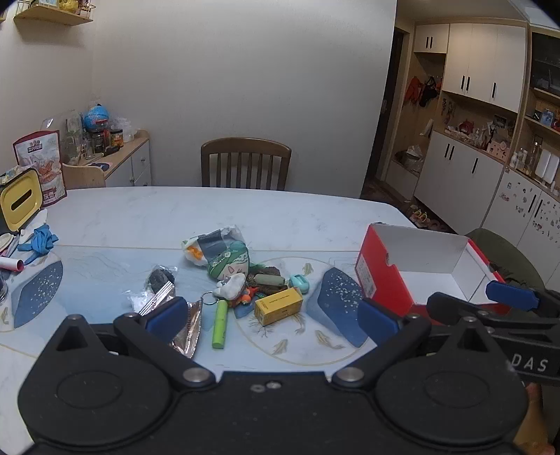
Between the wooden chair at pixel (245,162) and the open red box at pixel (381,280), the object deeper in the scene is the wooden chair.
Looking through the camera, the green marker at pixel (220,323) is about 0.346m away.
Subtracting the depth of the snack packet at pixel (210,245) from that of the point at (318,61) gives 0.640m.
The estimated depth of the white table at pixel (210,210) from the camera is 0.635m.
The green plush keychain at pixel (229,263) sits 0.416m from the camera.
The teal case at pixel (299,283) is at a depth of 0.429m.
